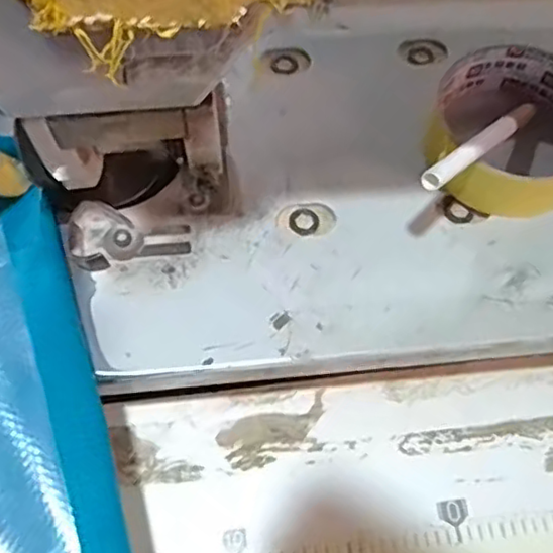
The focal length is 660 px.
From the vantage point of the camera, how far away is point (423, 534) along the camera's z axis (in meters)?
0.301

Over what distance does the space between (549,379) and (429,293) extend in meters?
0.091

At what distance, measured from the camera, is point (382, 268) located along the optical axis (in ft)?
0.985

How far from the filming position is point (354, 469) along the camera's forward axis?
313 mm

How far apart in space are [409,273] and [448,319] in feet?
0.089

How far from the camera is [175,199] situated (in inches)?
12.39

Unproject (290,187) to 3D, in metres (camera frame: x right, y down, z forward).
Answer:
(0.007, -0.043, 0.320)

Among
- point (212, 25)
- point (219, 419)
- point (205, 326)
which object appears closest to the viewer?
point (212, 25)

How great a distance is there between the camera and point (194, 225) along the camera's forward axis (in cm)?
30.8

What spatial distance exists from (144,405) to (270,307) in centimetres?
8.5

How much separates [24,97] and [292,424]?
189 mm

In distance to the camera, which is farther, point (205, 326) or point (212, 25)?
point (205, 326)

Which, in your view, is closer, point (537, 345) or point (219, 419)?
point (537, 345)

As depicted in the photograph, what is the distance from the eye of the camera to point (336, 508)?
0.305 metres

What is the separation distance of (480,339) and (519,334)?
17 mm

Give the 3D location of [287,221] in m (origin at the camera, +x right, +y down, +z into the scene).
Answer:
(0.005, -0.026, 0.312)

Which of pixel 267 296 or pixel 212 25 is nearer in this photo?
pixel 212 25

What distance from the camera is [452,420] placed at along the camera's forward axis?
0.325 meters

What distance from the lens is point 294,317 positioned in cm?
28.9

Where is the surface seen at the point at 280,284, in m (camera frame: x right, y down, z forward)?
(0.002, 0.003, 0.297)

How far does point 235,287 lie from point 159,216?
0.168 feet

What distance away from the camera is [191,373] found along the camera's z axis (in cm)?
28.0

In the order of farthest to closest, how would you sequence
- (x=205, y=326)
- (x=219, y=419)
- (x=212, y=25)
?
(x=219, y=419)
(x=205, y=326)
(x=212, y=25)
